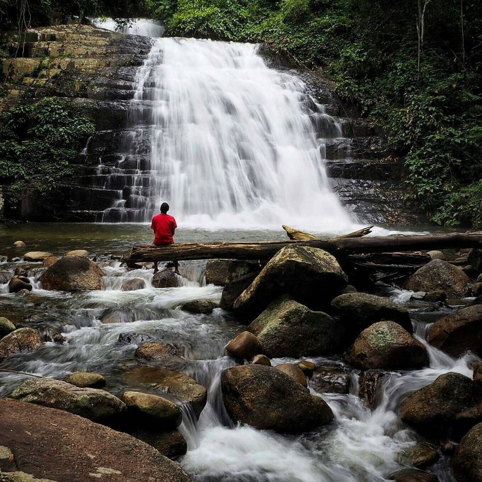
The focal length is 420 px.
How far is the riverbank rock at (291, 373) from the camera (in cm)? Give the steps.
Opposite edges: (275, 366), (307, 386)
Real size ~ 39.1 cm
Size in pixels = sqrt((307 - 275)**2 + (386 - 366)**2) = 38 px
Distance = focal length * real size / size in pixels = 420 * 39.1 / 38 = 432.2 cm
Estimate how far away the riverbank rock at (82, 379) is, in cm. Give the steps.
Opposite edges: (63, 379), (106, 381)
Real size ~ 38.3 cm
Size in pixels = sqrt((106 - 63)**2 + (381 - 379)**2) = 43 px
Distance = focal length * real size / size in pixels = 420 * 38.3 / 43 = 374.1 cm
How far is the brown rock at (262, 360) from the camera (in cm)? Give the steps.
Opposite edges: (251, 361), (271, 364)
Real size ~ 22.3 cm
Size in pixels = sqrt((271 - 251)**2 + (364 - 361)**2) = 20 px
Distance = focal length * real size / size in pixels = 420 * 22.3 / 20 = 468.3 cm
